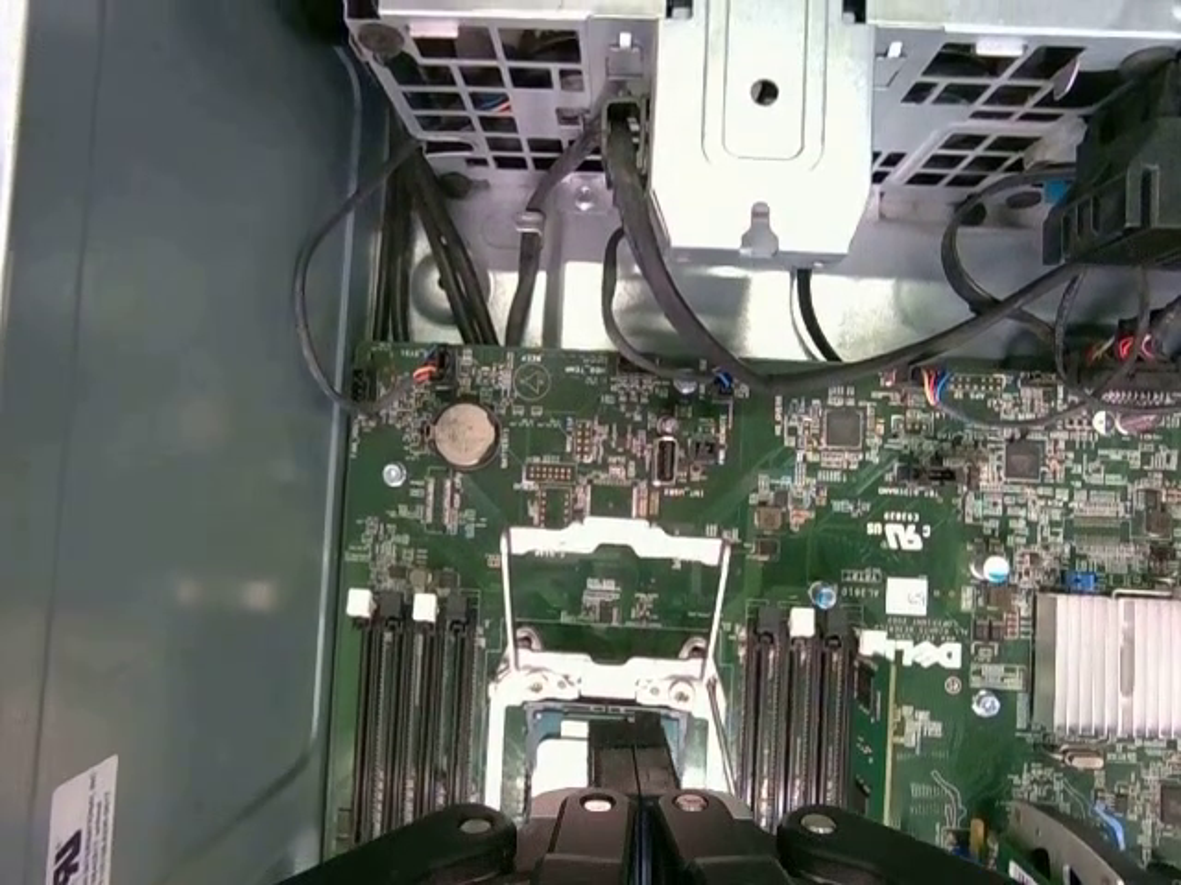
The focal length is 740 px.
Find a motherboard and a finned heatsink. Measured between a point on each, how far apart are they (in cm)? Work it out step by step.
Motherboard: pixel (871, 603), depth ~ 23.5 cm
Finned heatsink: pixel (1109, 653), depth ~ 22.2 cm
Offset across the image ~ 6.9 cm
Depth offset = 23.5 - 22.2 = 1.3 cm
Straight-line distance = sqrt(offset across the image**2 + depth offset**2) = sqrt(6.9**2 + 1.3**2) = 7.0 cm
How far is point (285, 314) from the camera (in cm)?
20.0
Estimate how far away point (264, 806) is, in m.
0.202
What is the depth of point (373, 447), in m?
0.244
